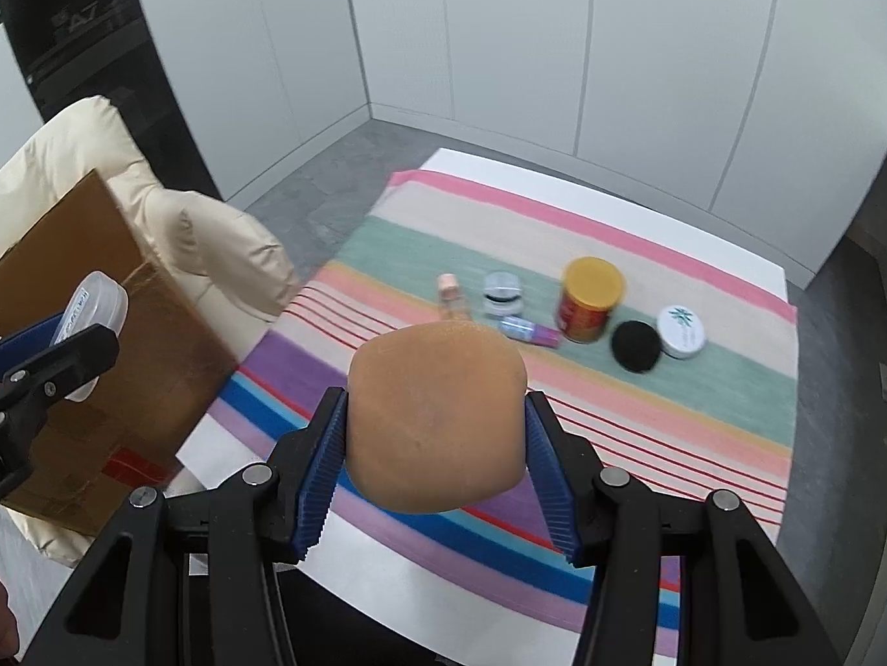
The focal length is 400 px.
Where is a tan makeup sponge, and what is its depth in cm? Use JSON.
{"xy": [436, 413], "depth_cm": 11.0}
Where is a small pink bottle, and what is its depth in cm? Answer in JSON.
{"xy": [452, 293], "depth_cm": 39.6}
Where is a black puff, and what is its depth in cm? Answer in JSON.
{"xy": [637, 345], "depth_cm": 34.5}
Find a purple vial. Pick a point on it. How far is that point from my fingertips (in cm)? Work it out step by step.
Where the fingertips would meet: pixel (434, 406), depth ~ 12.9 cm
Purple vial: pixel (530, 332), depth ~ 35.7 cm
Ahead = object depth - fingertip depth = 35.7 - 12.9 = 22.8 cm
Right of the fingertips ~ 9.0 cm
Down from the fingertips ~ -0.3 cm
Distance = sqrt(ahead**2 + right**2 + down**2) = sqrt(22.8**2 + 9.0**2 + (-0.3)**2) = 24.5 cm
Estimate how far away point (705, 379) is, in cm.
32.0
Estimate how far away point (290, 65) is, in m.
1.16
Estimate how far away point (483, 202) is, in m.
0.50
